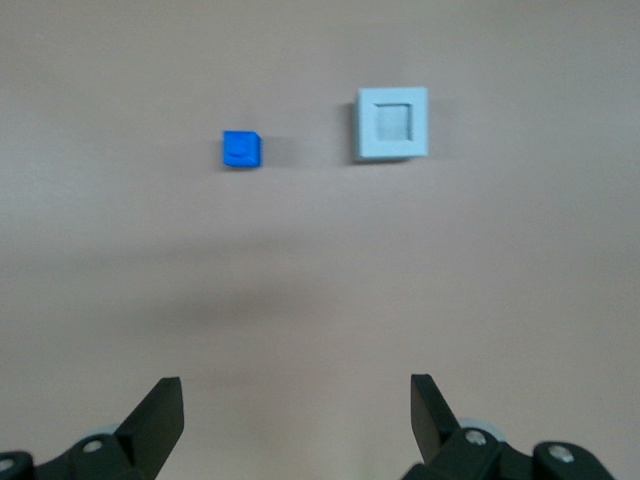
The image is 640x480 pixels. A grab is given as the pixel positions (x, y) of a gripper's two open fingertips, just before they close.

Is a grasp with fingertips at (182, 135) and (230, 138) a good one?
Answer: No

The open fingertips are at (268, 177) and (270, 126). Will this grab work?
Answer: No

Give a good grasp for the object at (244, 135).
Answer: [[219, 149], [266, 150]]

